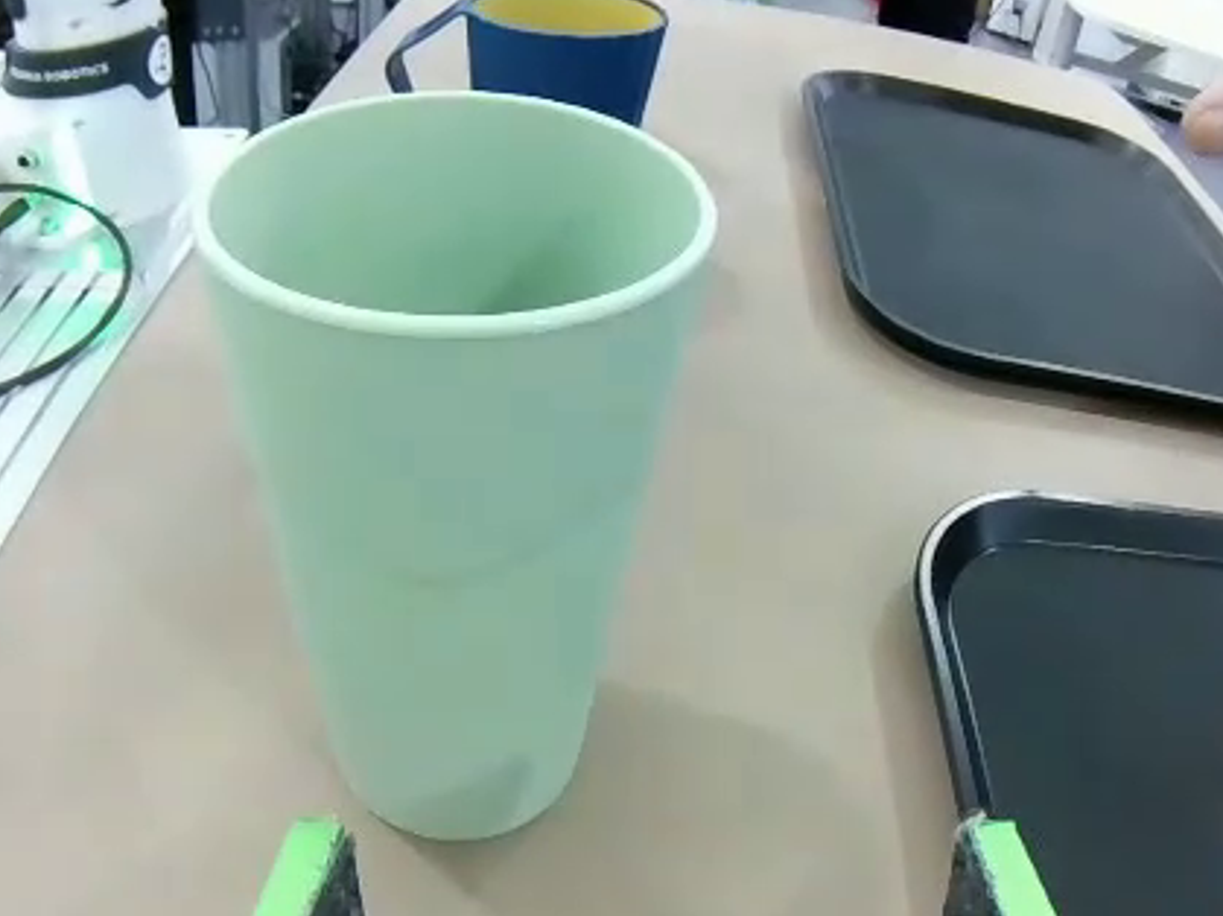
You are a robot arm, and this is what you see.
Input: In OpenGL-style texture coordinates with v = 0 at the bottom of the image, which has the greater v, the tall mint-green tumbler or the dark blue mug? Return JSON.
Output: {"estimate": "the dark blue mug"}
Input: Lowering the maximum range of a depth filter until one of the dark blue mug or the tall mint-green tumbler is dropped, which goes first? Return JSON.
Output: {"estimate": "the dark blue mug"}
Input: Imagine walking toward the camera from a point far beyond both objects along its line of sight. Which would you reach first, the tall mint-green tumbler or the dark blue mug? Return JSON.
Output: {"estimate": "the dark blue mug"}
